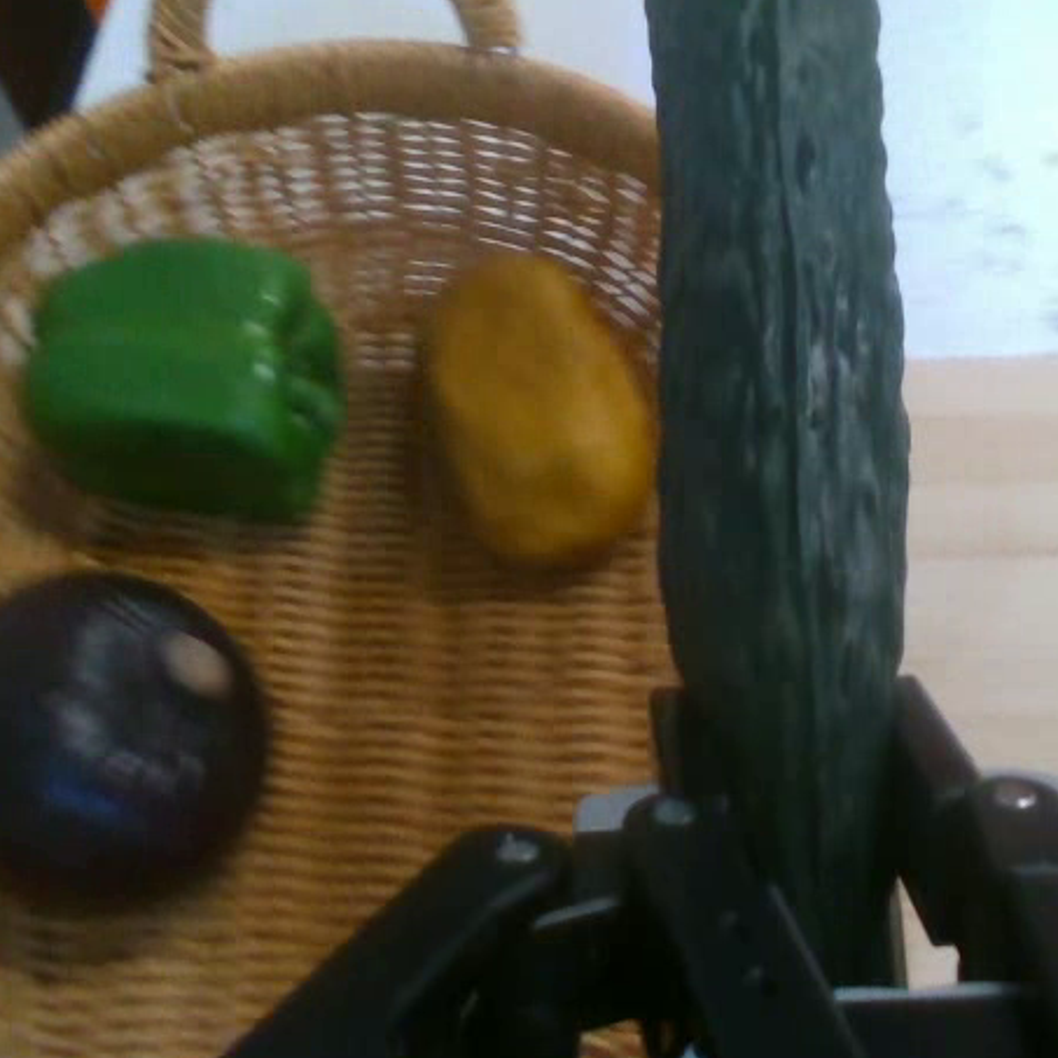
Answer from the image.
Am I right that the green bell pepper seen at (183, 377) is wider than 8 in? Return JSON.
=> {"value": false}
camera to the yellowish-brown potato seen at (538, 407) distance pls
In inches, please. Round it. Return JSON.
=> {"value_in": 15}
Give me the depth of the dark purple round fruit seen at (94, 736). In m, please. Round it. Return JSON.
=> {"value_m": 0.31}
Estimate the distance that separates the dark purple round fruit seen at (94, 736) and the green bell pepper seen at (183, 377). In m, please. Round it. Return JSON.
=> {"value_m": 0.10}
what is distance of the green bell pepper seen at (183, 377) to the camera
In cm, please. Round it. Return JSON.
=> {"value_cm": 37}
